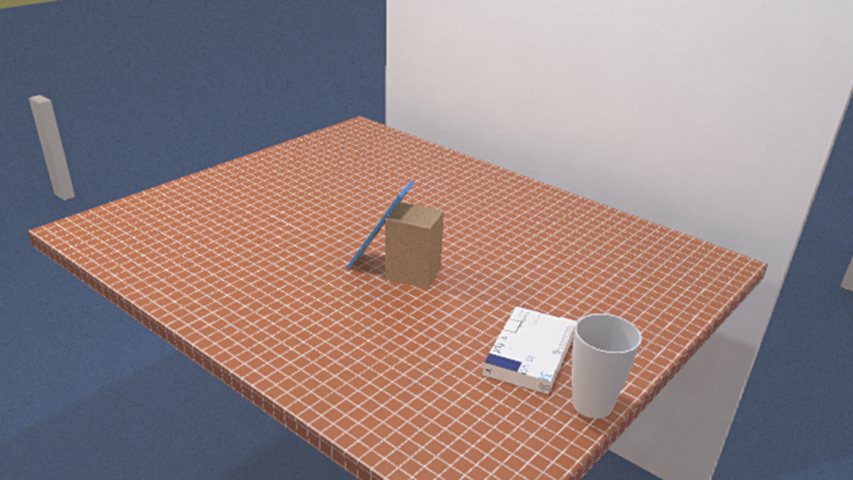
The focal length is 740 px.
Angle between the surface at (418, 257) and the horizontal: 90°
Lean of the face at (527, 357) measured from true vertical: 90°
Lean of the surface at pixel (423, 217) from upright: 90°
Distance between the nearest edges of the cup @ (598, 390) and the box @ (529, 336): 0.025 metres
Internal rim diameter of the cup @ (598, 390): 0.068 metres
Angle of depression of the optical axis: 29°
